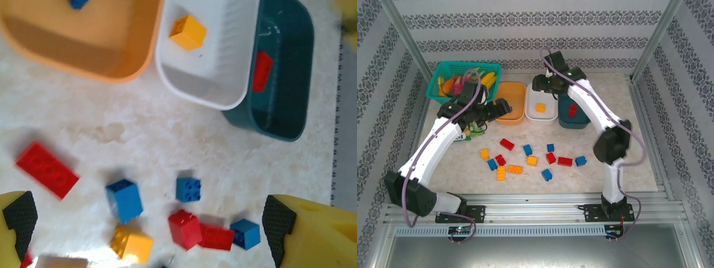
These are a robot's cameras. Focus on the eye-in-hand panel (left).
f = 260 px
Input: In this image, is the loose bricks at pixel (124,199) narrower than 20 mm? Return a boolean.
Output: False
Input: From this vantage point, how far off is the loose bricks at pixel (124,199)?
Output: 313 mm
